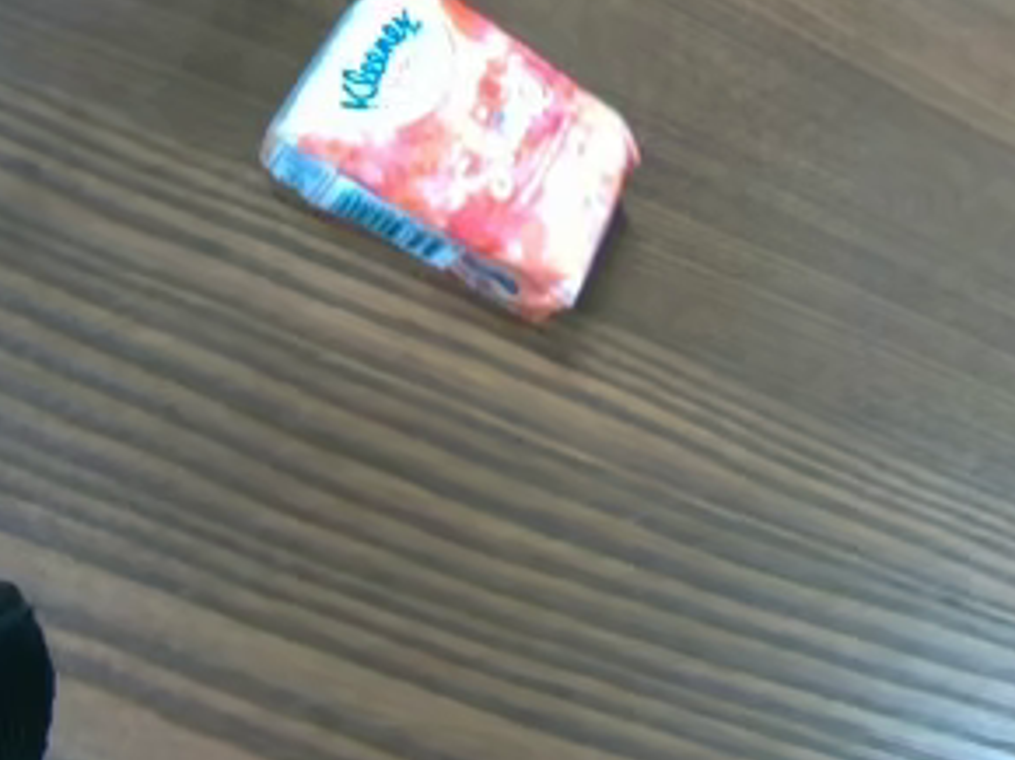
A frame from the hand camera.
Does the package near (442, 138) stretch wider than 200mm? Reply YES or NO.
NO
